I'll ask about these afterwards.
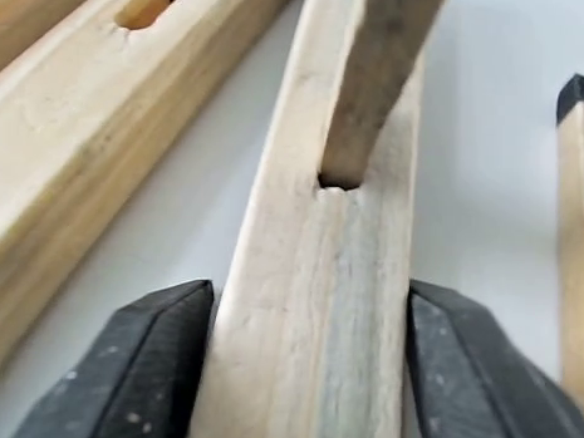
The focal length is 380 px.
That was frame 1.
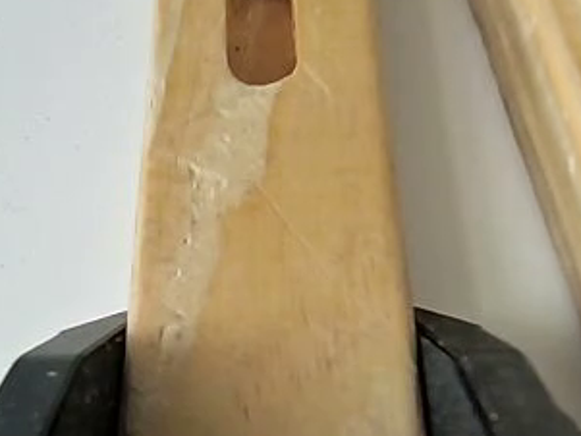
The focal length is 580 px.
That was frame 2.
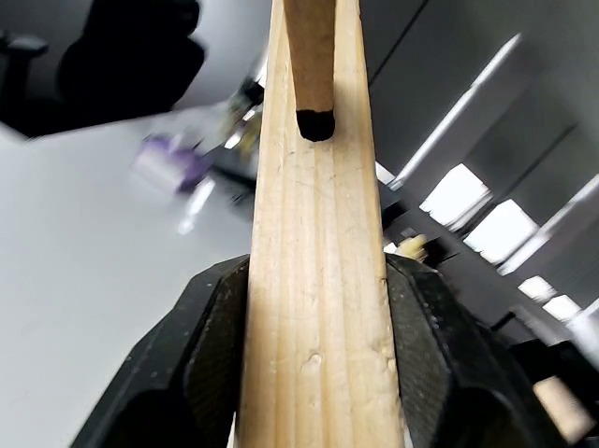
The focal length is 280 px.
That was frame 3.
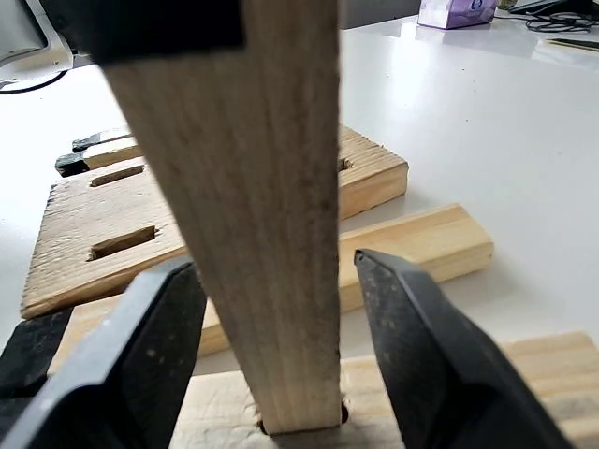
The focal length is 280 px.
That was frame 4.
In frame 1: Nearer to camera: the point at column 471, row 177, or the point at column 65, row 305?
the point at column 65, row 305
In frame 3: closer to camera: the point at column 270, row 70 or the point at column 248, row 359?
the point at column 248, row 359
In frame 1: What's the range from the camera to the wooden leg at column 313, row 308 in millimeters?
75 millimetres
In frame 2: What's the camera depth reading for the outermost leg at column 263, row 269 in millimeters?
81 millimetres
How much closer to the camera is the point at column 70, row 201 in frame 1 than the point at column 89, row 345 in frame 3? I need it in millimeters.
162 millimetres
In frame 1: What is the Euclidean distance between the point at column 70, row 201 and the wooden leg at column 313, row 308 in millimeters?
63 millimetres
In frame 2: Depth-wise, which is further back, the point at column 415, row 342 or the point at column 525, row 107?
the point at column 525, row 107
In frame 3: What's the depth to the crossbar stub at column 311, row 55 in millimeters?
75 millimetres
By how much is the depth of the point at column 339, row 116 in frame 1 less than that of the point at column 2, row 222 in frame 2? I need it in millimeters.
22 millimetres
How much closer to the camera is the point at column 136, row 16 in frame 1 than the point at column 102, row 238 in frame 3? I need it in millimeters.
239 millimetres
